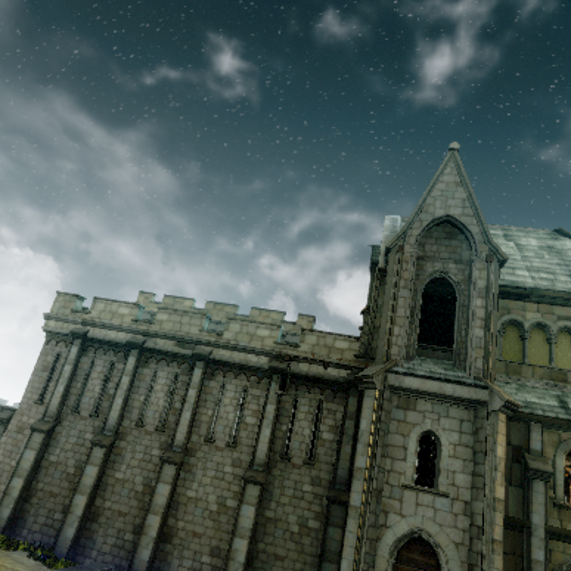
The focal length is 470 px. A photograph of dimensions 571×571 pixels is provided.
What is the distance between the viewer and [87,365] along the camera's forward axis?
21126 mm

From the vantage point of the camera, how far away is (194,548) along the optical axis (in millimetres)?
17145

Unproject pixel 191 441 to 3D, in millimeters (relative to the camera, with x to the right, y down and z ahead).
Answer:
(-4000, 6584, 19159)

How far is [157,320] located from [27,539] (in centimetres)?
1030

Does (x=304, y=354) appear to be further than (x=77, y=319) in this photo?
No

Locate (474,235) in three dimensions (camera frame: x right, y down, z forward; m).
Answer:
(7.35, -1.90, 19.51)

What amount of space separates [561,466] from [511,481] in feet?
5.59

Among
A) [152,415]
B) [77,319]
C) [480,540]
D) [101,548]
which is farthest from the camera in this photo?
[77,319]

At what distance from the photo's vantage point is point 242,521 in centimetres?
1700

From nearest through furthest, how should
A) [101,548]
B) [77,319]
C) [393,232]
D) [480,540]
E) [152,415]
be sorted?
[480,540]
[101,548]
[152,415]
[77,319]
[393,232]

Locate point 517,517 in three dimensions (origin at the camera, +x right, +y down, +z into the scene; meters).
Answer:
(7.52, 7.66, 15.92)

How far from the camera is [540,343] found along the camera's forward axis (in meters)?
32.2

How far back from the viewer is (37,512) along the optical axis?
1816 centimetres

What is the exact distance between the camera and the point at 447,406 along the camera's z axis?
16792 mm

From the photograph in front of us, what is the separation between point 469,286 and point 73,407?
57.6 ft

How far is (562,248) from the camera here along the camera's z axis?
24477mm

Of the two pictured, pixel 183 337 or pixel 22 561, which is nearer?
pixel 22 561

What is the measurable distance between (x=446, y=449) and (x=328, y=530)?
5064 millimetres

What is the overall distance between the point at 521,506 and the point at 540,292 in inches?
339

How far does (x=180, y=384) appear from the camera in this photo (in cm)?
2030

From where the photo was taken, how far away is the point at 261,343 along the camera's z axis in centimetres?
2056

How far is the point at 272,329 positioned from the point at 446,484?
29.5 feet

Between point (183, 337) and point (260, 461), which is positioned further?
point (183, 337)
